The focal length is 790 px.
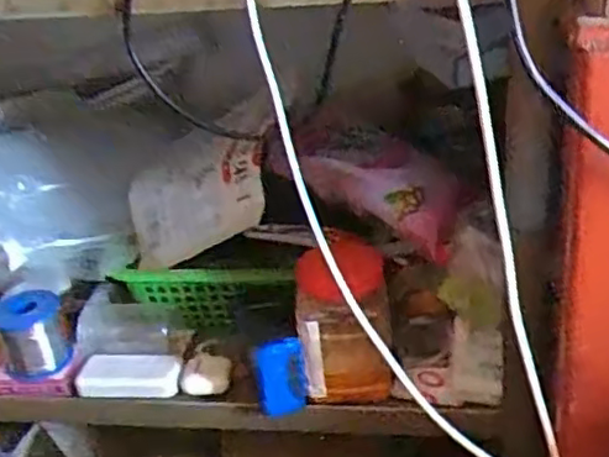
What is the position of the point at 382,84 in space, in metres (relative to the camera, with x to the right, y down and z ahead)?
(0.094, -0.174, 0.946)

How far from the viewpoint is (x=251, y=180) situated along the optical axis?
2.228ft

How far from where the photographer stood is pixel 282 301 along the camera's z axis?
0.752 metres

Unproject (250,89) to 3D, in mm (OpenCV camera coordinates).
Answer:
(-68, -174, 987)

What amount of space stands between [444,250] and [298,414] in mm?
208

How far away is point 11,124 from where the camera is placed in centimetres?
95.1

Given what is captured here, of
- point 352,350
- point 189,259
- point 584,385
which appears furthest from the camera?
point 189,259

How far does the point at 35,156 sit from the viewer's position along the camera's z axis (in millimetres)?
892

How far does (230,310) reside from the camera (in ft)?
2.530

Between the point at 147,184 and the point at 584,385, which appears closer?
the point at 584,385

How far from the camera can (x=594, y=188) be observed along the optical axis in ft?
1.425

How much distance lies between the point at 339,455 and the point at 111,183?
394 millimetres

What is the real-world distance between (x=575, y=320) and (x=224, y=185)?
34.0 cm

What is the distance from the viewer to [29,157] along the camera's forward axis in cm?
88.4

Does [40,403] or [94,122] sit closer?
[40,403]

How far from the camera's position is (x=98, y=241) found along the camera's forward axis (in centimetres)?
79.4

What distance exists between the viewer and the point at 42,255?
30.76 inches

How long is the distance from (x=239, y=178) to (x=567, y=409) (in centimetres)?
33.5

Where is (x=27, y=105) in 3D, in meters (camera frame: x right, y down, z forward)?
(-0.338, -0.150, 0.979)

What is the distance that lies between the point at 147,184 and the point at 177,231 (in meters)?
0.081

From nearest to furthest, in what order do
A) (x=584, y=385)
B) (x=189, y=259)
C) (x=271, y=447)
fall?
1. (x=584, y=385)
2. (x=189, y=259)
3. (x=271, y=447)

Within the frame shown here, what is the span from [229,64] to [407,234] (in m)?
0.351

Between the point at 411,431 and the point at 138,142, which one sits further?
the point at 138,142
